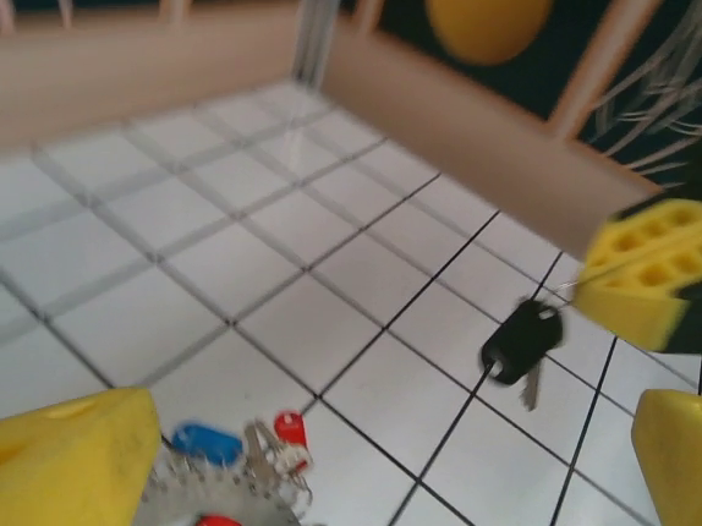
[request] What does the small red tag at pixel (290, 429) measure across in inches? Digits only.
[reply] 0.9
[request] How long is the blue tag at pixel (202, 440) in reality in inches? Digits only.
[reply] 1.9
[request] Depth reading at the blue tag at pixel (202, 440) in inches? Digits only.
[reply] 13.2
[request] checking depth order, the small red tag at pixel (290, 429) or the black key nearer the camera?
[reply] black key
